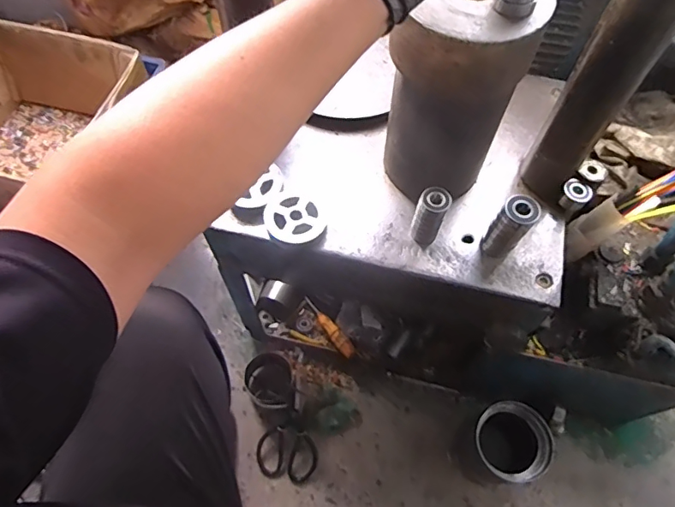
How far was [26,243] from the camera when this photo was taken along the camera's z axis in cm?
25.8

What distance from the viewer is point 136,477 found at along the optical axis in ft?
1.619

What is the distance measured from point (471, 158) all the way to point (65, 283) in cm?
48.7

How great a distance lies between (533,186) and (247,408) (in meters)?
0.666

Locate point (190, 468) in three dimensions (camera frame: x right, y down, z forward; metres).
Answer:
(-0.156, 0.228, 0.522)

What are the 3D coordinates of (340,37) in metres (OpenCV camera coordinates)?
(0.002, -0.146, 0.331)

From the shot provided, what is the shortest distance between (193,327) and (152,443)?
126 millimetres

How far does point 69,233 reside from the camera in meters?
0.264

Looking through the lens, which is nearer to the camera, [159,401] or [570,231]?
[159,401]

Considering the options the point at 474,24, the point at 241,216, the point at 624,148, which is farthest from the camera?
the point at 624,148

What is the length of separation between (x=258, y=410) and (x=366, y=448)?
22.2 cm

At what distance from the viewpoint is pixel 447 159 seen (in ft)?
1.905

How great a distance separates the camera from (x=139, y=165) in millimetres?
275

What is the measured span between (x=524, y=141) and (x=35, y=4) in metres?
1.466

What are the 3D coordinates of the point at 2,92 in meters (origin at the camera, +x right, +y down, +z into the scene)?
(-0.589, -0.282, 0.861)

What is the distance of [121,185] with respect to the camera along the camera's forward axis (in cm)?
27.3

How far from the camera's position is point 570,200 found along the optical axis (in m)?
0.640

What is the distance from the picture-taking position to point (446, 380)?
959 millimetres

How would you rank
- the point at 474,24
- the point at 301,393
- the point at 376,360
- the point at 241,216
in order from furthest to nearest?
the point at 376,360 > the point at 301,393 > the point at 241,216 > the point at 474,24

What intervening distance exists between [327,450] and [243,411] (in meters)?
0.179

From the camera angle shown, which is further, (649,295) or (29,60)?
(29,60)

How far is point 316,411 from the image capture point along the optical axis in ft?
3.083

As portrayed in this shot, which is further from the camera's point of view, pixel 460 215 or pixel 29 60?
pixel 29 60
